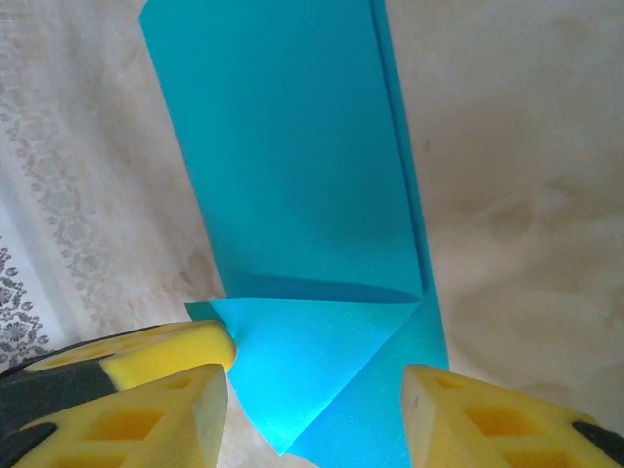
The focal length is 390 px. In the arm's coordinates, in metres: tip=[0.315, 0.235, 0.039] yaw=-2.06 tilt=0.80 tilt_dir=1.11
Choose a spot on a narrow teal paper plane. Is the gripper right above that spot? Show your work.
Narrow teal paper plane: at (280, 88)
Going straight down, the gripper lands at: (384, 328)
Gap right in the picture ≈ -0.041 m
Gap up in the picture ≈ 0.063 m
Picture right, in the arm's axes = (cos(yaw), sin(yaw)) = (cos(-2.06), sin(-2.06)) = (-0.470, -0.883)
Picture up, in the arm's axes = (-sin(yaw), cos(yaw)) = (0.883, -0.470)
Move = gap right · picture right + gap up · picture up = -0.041 · (-0.470, -0.883) + 0.063 · (0.883, -0.470) = (0.075, 0.007) m
Target = tip + move = (0.315, 0.235) + (0.075, 0.007) = (0.390, 0.242) m
Distance to move = √(0.075² + 0.007²) = 0.075 m
Lined up (within 0.02 m)? 0.075 ≥ 0.02, so no
